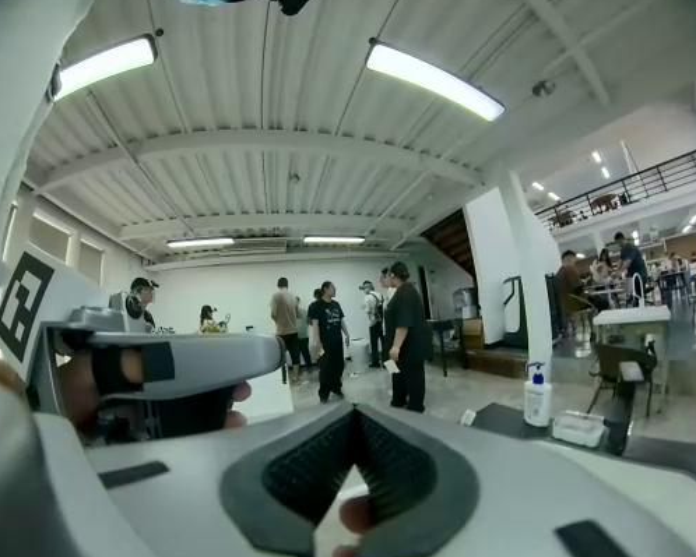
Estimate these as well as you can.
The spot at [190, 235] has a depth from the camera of three hundred seven centimetres.
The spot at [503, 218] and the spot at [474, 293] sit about one hundred fifty-four centimetres from each other.
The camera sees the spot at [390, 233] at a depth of four hundred twenty-four centimetres.
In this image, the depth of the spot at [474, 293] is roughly three hundred fifty-eight centimetres.
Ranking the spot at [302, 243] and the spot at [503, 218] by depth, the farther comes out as the spot at [302, 243].
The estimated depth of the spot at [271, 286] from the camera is four hundred centimetres.
